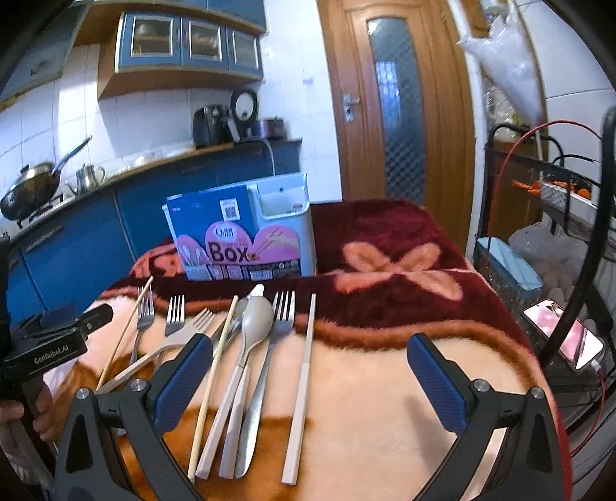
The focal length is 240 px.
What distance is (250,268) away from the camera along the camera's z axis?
0.892ft

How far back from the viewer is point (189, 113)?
1.149m

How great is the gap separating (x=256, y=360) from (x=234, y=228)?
14.2 cm

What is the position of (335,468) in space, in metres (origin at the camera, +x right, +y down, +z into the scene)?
(0.015, 0.110, 0.095)

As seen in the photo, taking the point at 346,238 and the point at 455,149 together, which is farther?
the point at 455,149

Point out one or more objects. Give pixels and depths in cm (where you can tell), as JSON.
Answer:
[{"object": "blanket-covered counter", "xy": [385, 385], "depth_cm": 14.0}, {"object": "wooden chopstick", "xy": [212, 372]}, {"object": "utensil box", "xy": [246, 239], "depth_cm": 25.1}, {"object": "grey spoon", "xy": [256, 320], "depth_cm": 19.0}, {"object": "pale chopstick", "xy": [304, 378], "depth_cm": 15.3}]

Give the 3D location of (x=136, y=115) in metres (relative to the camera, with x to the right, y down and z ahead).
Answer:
(-0.956, -0.844, 0.833)

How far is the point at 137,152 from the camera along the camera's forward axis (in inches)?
36.43

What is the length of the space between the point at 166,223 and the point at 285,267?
27.75 inches

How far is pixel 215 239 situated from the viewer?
257 millimetres

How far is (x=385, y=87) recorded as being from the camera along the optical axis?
3.381 feet

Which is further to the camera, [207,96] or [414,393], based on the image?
[207,96]

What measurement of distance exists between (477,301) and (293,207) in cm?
24.3

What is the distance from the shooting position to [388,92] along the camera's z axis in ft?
3.418

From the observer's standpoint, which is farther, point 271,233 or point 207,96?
point 207,96

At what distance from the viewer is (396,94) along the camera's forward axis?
1.033 metres

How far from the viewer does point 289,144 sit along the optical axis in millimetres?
1375

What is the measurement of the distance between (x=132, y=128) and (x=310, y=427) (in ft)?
4.854
